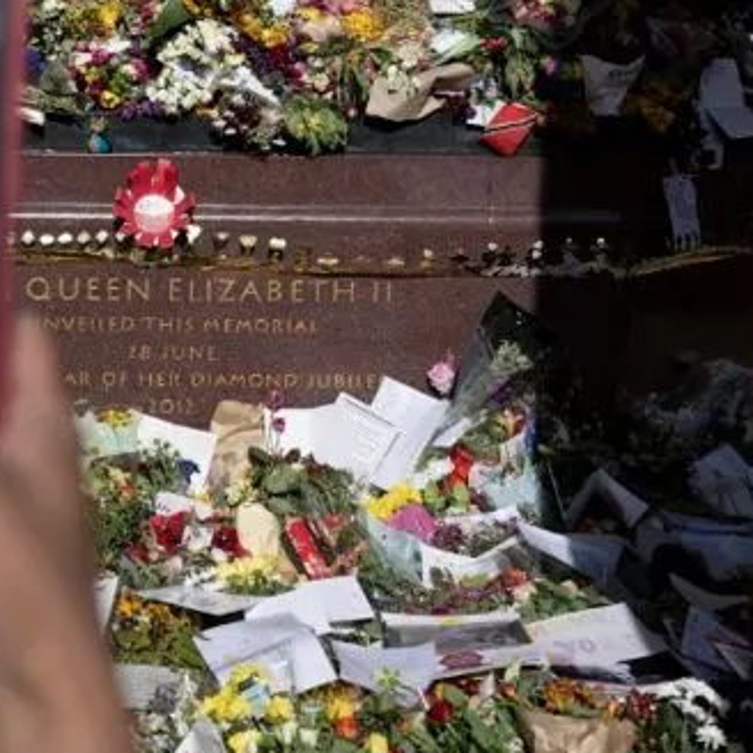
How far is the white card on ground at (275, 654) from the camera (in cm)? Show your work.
Endpoints: (203, 660), (326, 651)
Physical size ≈ 29.7 cm
Size in the image = √((326 - 203)² + (660 - 651)²) = 123 px
Focal length ≈ 2040 px
Depth = focal length × physical size / size in the image = 2040 × 29.7 / 123 = 492.6 cm
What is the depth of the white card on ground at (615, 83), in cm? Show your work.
Endpoints: (579, 65), (643, 65)
Physical size ≈ 21.2 cm
Size in the image = 643 - 579 = 64 px
Depth = focal length × physical size / size in the image = 2040 × 21.2 / 64 = 675.8 cm
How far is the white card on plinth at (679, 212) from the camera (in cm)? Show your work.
Endpoints: (676, 172), (690, 250)
Physical size ≈ 26.9 cm
Size in the image = √((690 - 676)² + (250 - 172)²) = 79 px
Depth = focal length × physical size / size in the image = 2040 × 26.9 / 79 = 694.6 cm
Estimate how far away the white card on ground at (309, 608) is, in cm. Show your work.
Endpoints: (243, 619), (367, 598)
Physical size ≈ 32.4 cm
Size in the image = √((367 - 243)² + (619 - 598)²) = 126 px
Depth = focal length × physical size / size in the image = 2040 × 32.4 / 126 = 524.6 cm
